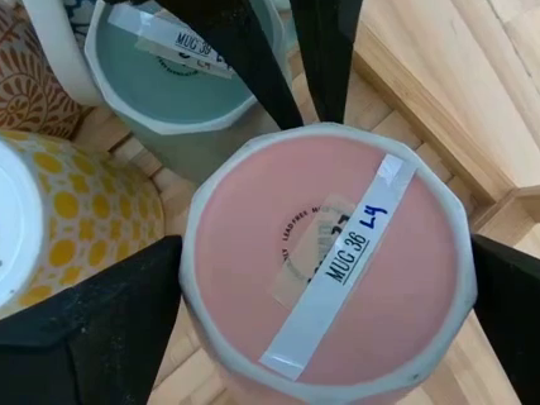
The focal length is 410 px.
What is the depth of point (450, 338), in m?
0.092
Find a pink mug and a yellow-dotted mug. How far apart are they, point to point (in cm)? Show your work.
Pink mug: pixel (328, 260), depth ≈ 10.0 cm
Yellow-dotted mug: pixel (1, 234), depth ≈ 13.2 cm
Difference across the image ≈ 10.3 cm
Depth difference = 13.2 - 10.0 = 3.2 cm
Distance = √(difference across the image² + depth difference²) = √(10.3² + 3.2²) = 10.8 cm
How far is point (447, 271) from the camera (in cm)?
9.6
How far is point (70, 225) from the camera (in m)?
0.142
